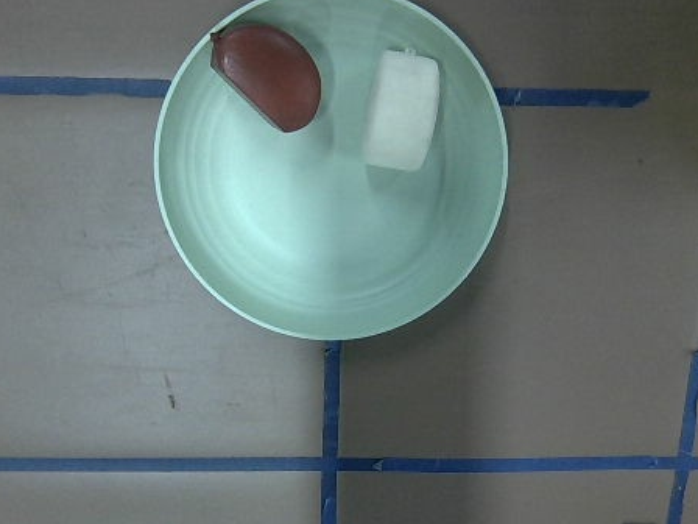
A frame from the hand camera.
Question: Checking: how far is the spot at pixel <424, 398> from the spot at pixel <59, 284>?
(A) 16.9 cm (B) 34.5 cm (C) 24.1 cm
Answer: C

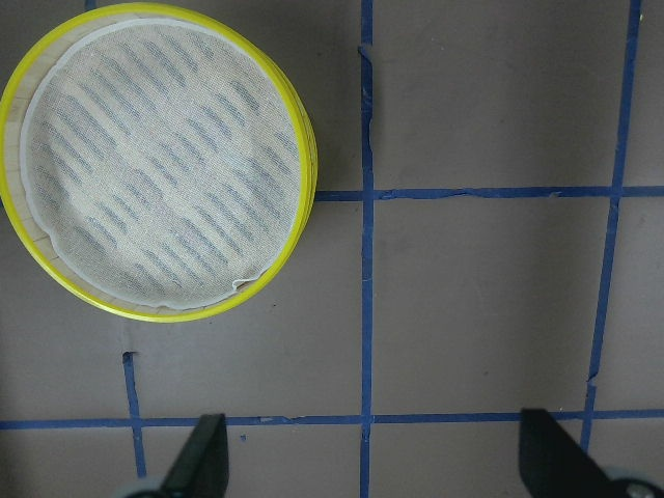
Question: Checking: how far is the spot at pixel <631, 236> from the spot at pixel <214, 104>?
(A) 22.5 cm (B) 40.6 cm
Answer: B

